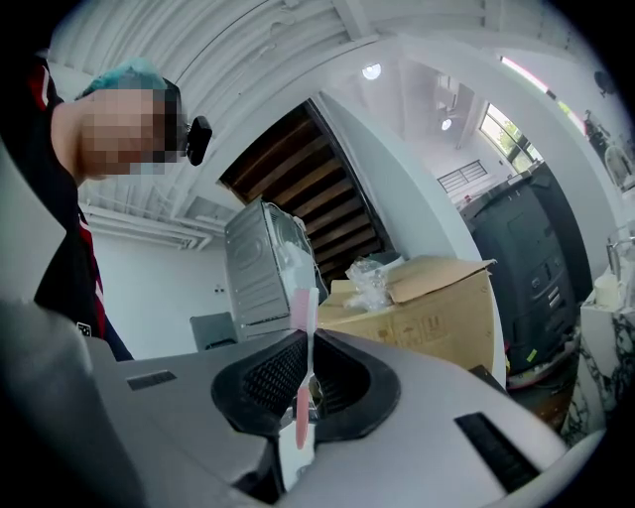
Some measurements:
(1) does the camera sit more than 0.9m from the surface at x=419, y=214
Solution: Nope
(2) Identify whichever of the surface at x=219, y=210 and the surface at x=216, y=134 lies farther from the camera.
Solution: The surface at x=219, y=210
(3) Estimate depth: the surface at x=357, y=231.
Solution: Approximately 2.18m
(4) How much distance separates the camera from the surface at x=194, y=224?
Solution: Approximately 1.67m
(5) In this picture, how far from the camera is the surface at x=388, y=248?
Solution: Approximately 2.11m
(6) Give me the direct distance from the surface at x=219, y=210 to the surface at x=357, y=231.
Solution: Approximately 2.09m
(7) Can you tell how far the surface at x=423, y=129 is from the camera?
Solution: Approximately 1.92m
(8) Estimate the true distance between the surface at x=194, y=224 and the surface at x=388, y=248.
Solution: Approximately 2.76m
